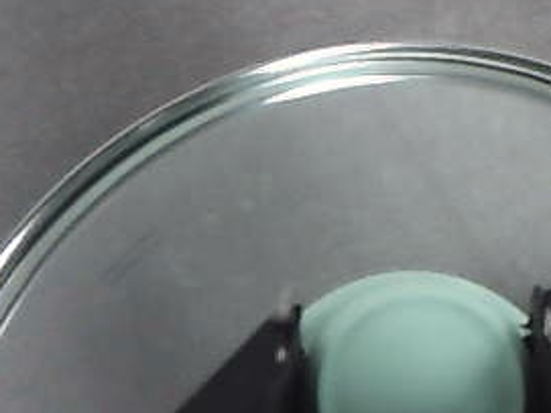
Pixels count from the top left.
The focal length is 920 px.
| the point at (167, 47) distance from viewpoint | 507 millimetres |
| range to the point at (145, 161) | 168 millimetres |
| nearer of the point at (462, 194) and the point at (149, 43) | the point at (462, 194) |
| the point at (364, 131) distance to camera | 452 millimetres |
| distance camera to the point at (432, 381) | 106 millimetres |
